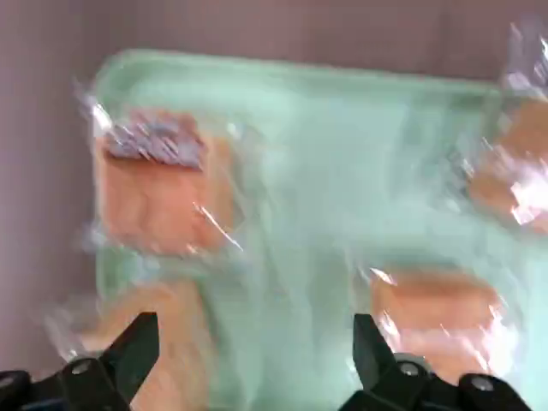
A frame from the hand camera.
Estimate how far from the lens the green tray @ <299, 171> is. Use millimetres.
233 millimetres
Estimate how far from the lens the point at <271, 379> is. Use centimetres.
27.2 centimetres
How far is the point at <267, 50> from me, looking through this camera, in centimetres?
21.9 centimetres
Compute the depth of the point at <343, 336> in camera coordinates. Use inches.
10.2 inches
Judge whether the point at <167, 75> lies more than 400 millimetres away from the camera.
no
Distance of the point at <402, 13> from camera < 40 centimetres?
yes
